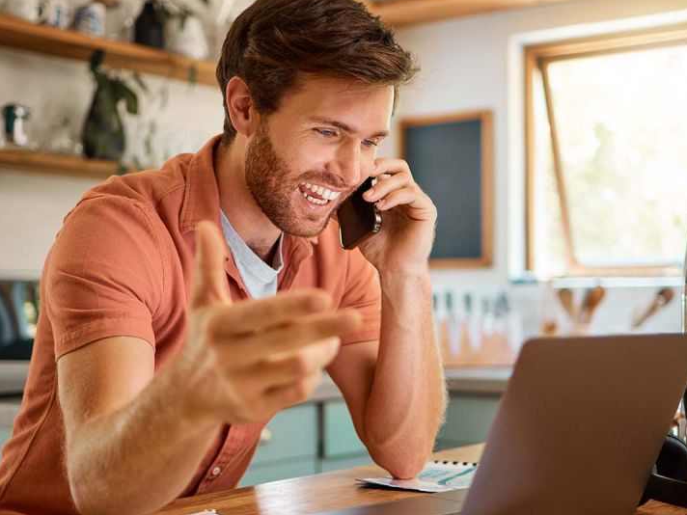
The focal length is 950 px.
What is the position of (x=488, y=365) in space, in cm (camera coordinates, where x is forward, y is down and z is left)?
(385, 44, -59)

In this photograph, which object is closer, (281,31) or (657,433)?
(657,433)

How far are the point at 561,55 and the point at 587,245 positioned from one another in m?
0.89

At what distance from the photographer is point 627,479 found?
1170mm

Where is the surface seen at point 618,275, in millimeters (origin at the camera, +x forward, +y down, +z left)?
(4192, 79, -1212)

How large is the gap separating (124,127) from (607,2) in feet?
7.01

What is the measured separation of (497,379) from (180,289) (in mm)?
1961

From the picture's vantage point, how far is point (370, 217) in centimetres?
174

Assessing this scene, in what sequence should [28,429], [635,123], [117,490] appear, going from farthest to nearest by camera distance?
[635,123] > [28,429] > [117,490]

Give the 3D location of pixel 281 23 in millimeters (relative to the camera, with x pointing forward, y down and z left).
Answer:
(1578, -391, 104)

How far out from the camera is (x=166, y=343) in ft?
4.86

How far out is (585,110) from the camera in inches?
173

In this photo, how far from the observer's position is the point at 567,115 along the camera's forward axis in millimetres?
4435

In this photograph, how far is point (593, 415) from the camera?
1.03 metres

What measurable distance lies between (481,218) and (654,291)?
2.82 feet

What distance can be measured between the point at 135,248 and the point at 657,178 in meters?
3.33

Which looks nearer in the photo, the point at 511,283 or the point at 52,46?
the point at 52,46

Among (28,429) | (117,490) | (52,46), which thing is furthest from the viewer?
(52,46)

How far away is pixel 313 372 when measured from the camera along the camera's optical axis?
78 centimetres

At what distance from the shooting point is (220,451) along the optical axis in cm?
152

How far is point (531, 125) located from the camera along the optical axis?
4419 millimetres

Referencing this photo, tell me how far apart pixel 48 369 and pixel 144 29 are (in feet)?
7.63

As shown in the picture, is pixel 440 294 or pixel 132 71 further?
pixel 440 294
